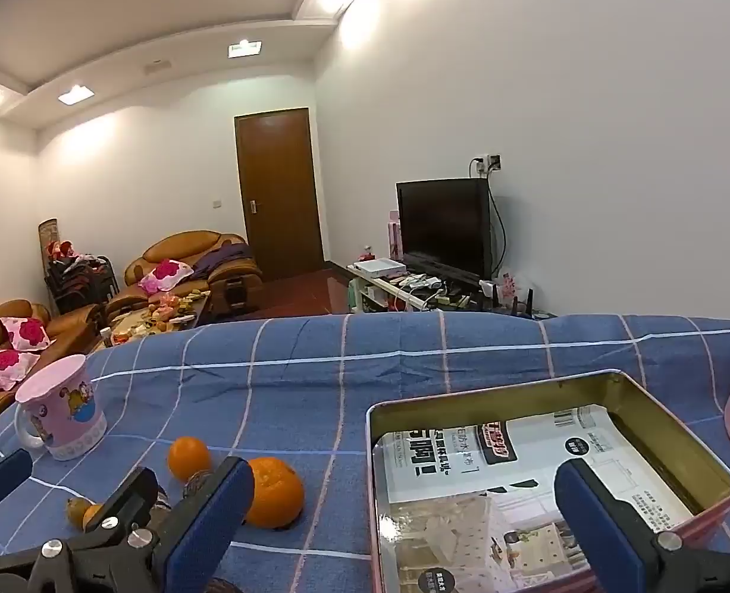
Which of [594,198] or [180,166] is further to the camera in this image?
[180,166]

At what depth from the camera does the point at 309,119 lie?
4124 mm

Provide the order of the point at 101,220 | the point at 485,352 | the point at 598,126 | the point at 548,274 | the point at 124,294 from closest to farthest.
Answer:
the point at 485,352, the point at 598,126, the point at 548,274, the point at 124,294, the point at 101,220

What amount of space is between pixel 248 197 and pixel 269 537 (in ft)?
14.133

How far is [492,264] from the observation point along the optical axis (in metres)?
1.652

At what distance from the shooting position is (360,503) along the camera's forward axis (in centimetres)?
20.7

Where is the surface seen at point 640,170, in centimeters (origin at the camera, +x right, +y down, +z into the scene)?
(84.1, -44.6, 86.7)

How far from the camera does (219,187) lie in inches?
154.04

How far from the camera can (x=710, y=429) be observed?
0.192 m

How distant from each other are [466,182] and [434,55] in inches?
37.07

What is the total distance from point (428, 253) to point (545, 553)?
1.849 meters

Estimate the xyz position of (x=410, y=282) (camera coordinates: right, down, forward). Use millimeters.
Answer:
(232, -72, 1885)

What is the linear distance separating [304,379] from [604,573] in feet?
0.931

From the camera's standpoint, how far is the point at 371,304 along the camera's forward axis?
7.743ft

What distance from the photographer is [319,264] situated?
459.5 centimetres

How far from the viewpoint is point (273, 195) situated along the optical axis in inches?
164.41

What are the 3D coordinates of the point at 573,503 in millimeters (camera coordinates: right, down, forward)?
(58, 57, 78)

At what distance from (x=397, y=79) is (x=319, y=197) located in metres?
2.315

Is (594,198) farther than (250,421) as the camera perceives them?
Yes

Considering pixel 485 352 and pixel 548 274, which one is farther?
pixel 548 274

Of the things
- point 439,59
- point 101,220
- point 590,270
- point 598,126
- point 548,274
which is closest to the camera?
point 598,126

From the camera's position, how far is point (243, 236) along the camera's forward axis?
4.142 meters

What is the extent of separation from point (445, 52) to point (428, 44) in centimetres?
21.1
